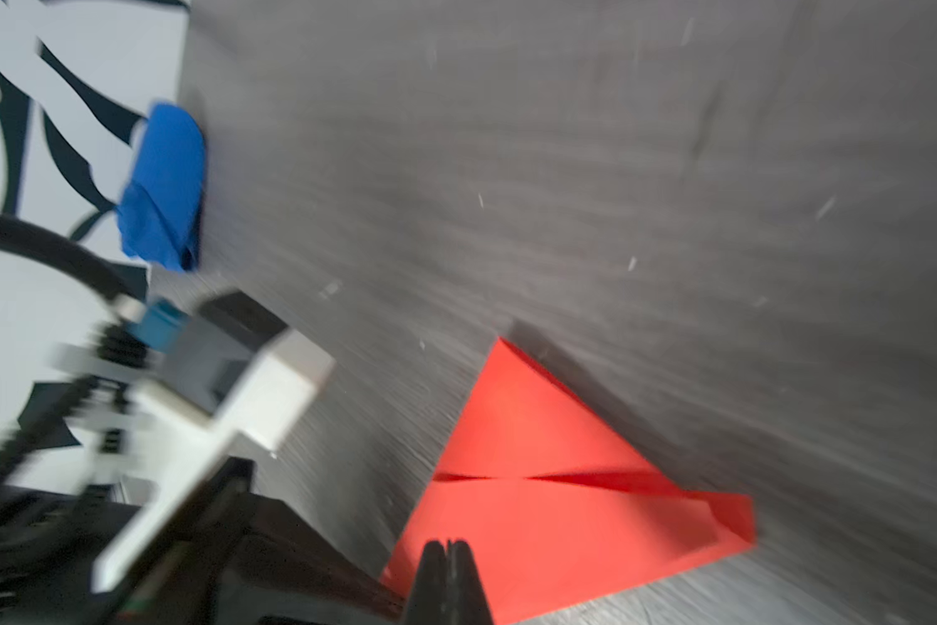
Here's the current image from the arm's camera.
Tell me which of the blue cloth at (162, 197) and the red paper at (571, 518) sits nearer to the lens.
The red paper.
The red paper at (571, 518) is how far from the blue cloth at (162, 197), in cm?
44.8 centimeters.
